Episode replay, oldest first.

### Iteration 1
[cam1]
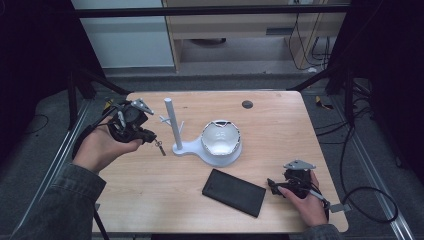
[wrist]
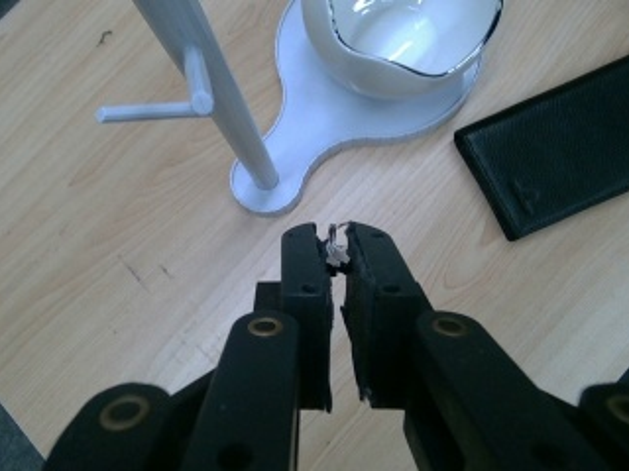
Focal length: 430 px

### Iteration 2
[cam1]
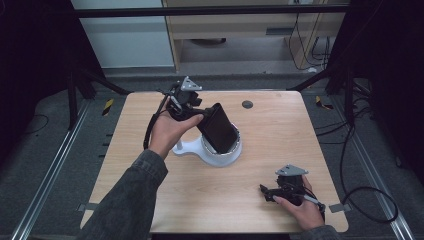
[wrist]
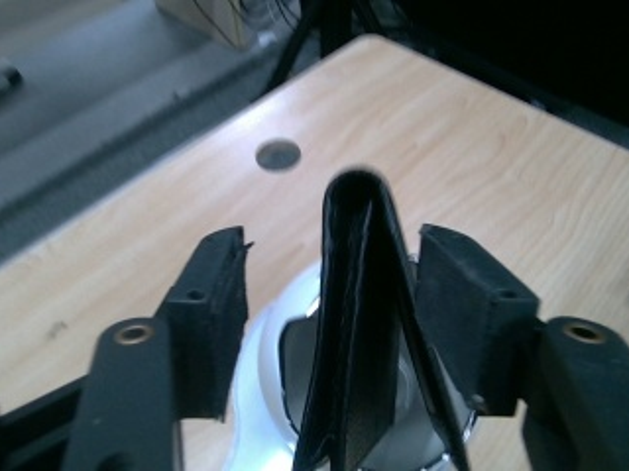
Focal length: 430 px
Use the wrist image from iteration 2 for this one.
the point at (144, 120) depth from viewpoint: 134 cm
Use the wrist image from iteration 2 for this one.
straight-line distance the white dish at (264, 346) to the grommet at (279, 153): 26 cm
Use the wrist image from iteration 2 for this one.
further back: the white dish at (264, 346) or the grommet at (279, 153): the grommet
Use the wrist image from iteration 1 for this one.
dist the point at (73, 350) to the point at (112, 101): 21 cm
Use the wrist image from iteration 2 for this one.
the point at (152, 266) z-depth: 38 cm
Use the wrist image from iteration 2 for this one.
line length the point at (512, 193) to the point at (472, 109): 13 cm
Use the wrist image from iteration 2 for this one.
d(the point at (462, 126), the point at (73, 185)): 112 cm
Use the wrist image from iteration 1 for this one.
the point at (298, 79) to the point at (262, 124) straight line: 5 cm
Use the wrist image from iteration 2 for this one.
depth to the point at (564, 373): 6 cm
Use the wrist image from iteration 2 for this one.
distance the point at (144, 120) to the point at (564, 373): 146 cm
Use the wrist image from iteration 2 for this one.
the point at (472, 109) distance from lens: 49 cm
